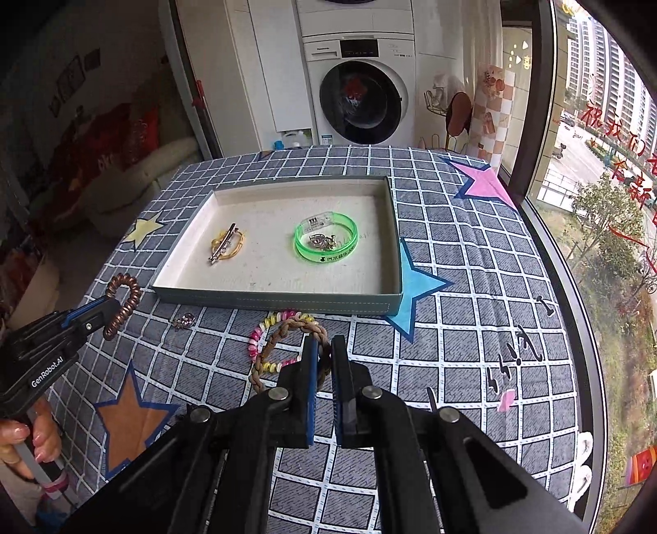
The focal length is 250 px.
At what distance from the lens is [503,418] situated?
6.13 inches

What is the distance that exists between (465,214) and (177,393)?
432 millimetres

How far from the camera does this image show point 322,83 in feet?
3.513

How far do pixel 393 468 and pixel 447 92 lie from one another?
4.678ft

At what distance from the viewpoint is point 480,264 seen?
0.854 feet

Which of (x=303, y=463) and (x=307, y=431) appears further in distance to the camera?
(x=303, y=463)

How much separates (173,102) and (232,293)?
162.0cm

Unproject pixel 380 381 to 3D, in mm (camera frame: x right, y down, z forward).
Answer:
(51, 87, 202)

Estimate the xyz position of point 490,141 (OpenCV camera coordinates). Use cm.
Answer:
(70.1, -57.7, 75.6)

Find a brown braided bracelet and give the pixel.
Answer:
[288, 349]

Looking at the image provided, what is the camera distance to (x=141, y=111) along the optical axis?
3.785 feet

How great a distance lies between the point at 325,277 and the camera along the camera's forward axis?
277 millimetres

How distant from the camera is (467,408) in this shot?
0.562ft

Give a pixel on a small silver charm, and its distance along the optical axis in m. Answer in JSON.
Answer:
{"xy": [184, 321], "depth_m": 0.262}

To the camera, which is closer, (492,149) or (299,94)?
(492,149)

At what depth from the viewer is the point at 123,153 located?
1242 millimetres

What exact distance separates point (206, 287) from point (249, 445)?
0.275 m

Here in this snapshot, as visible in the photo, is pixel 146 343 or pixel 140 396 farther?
pixel 146 343

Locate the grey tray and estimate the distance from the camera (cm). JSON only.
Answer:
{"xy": [279, 296], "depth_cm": 23.3}

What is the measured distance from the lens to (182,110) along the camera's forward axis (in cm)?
106.8
